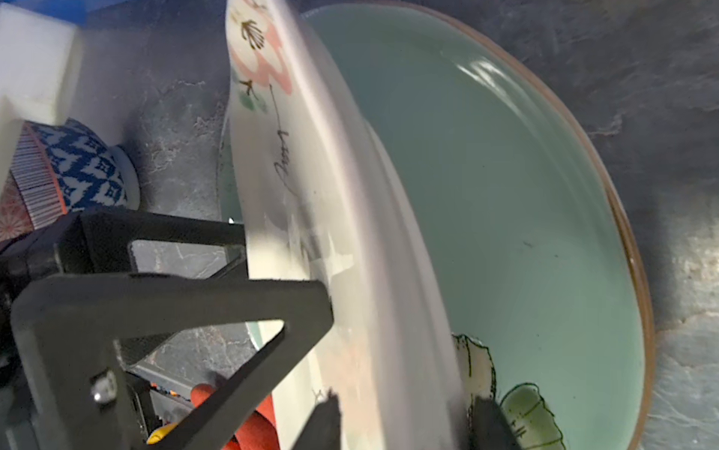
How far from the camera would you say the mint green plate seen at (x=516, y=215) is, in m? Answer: Maybe 0.164 m.
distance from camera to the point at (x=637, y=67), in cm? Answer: About 13.3 cm.
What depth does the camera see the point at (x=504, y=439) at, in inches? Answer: Close to 3.1 in.
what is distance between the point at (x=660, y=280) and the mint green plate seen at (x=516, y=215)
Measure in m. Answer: That's roughly 0.046 m.
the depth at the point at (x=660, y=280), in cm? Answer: Around 14.9 cm.
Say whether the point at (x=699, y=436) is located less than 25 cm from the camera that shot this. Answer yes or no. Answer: yes
